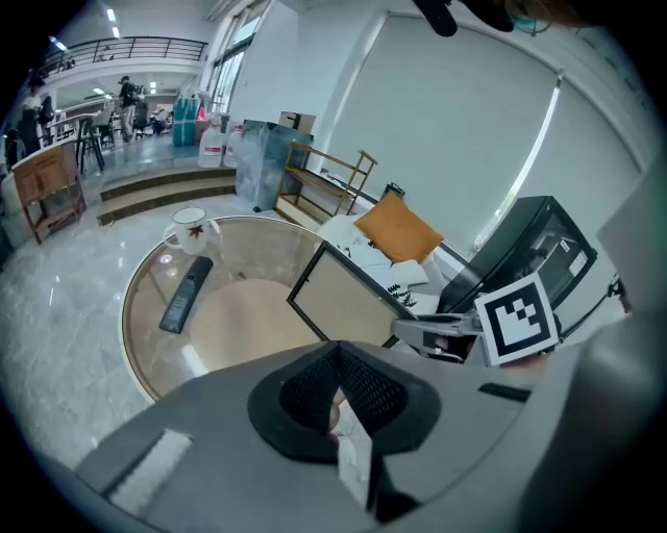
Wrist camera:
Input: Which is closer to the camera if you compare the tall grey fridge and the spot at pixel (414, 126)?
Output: I'd need a view that shows the tall grey fridge, and this one doesn't.
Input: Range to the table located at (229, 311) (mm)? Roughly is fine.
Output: ~491 mm
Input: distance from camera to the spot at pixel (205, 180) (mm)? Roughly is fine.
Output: ~1346 mm
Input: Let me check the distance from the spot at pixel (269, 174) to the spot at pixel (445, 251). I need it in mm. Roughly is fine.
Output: ~1767 mm
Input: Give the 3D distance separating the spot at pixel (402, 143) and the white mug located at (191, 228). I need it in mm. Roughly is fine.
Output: ~1600 mm
